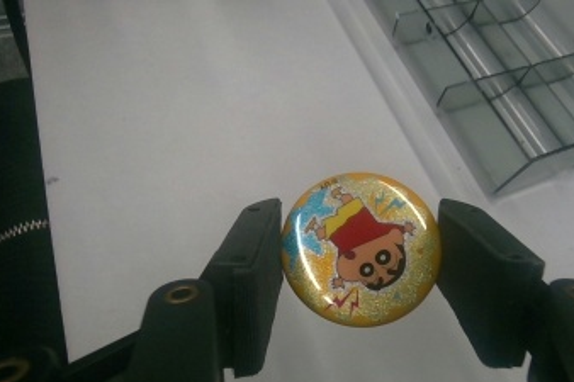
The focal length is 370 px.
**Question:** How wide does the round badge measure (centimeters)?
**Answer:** I'd estimate 3.6 centimetres.

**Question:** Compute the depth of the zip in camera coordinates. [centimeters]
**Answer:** Around 17.4 centimetres.

